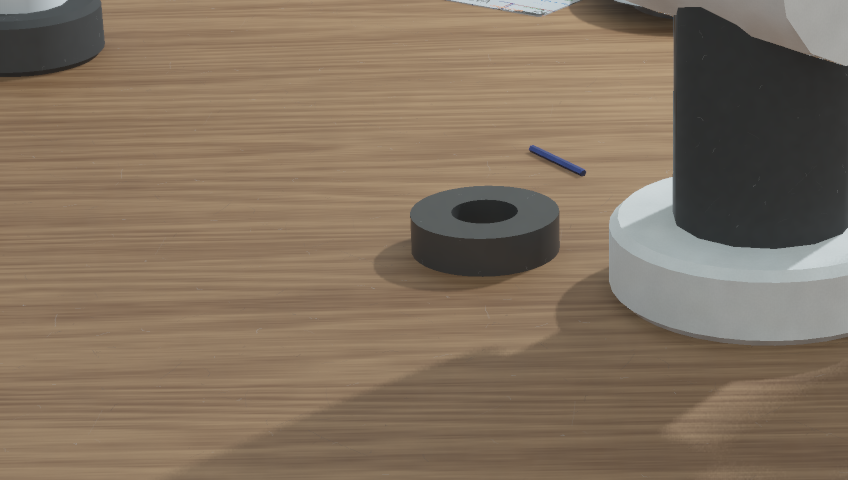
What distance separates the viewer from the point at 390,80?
135.0 centimetres

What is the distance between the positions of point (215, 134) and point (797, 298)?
417 millimetres

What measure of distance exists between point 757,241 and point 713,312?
0.129 feet

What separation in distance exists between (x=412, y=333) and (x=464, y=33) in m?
0.467

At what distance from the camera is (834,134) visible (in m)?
0.980

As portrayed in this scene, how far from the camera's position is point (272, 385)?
0.959 m

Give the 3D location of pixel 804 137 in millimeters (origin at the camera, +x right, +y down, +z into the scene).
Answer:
(163, -44, 972)

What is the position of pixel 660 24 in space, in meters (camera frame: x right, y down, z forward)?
(0.150, -0.136, 1.440)

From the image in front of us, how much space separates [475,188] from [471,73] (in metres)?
0.251

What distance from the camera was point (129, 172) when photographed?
47.81 inches

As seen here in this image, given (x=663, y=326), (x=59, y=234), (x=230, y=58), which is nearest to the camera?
(x=663, y=326)

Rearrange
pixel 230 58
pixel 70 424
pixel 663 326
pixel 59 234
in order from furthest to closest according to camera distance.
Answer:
pixel 230 58 → pixel 59 234 → pixel 663 326 → pixel 70 424

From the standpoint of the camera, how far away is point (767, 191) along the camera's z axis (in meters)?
0.980

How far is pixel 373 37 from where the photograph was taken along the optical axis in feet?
4.710

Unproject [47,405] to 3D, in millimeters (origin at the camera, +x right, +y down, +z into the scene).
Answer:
(-157, 69, 948)

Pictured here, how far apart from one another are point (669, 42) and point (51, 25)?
0.378m

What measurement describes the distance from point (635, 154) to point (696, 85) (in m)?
0.235

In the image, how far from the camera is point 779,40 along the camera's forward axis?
940 millimetres

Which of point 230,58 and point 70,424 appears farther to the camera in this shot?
point 230,58

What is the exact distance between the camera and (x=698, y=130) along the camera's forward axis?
0.985m

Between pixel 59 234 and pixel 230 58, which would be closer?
pixel 59 234

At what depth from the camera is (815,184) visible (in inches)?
38.65
